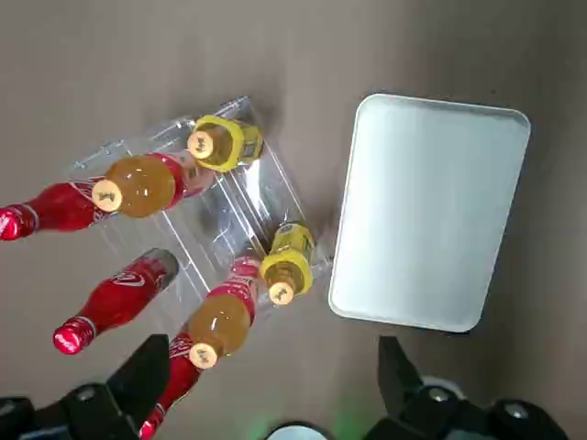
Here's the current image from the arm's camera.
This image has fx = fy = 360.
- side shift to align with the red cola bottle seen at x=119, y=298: left: 17.6 cm
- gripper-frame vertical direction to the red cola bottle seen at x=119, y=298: down
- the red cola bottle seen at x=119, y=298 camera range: 36.4 cm
